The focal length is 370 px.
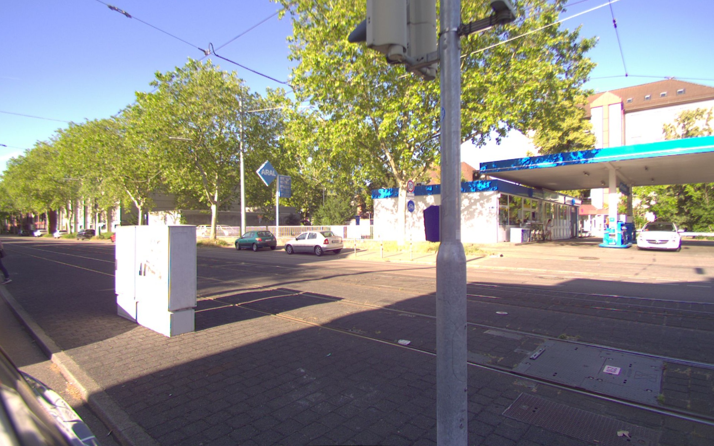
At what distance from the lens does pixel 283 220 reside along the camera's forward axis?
56.9 metres

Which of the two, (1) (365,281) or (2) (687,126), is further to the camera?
(2) (687,126)

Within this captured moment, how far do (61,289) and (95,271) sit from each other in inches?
173

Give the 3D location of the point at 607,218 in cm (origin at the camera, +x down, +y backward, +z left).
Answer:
(-45, -4934, -3400)

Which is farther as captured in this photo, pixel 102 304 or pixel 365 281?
pixel 365 281

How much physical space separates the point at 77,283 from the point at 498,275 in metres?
11.8

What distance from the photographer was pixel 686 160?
763 inches

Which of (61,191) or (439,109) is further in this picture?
(61,191)

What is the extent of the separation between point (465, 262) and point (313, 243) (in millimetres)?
8939

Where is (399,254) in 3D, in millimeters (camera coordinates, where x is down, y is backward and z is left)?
(1734, -20353, -2614)

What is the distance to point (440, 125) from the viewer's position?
1.89 metres

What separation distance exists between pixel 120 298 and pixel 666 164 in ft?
85.1

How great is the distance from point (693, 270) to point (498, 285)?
26.7 ft

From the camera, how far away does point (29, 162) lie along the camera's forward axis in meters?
60.3

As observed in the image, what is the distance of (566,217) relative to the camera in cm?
3709

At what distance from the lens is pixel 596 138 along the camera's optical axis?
50189 millimetres

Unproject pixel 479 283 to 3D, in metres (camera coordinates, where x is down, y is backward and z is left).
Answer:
(1.47, -9.07, -3.12)

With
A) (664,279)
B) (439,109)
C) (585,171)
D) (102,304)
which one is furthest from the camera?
(585,171)

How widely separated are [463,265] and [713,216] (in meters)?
36.9

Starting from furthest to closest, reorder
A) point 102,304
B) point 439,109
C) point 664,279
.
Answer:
point 664,279, point 102,304, point 439,109

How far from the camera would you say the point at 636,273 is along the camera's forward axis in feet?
39.6

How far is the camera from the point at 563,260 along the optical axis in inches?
613

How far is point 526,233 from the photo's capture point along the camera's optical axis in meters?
23.8
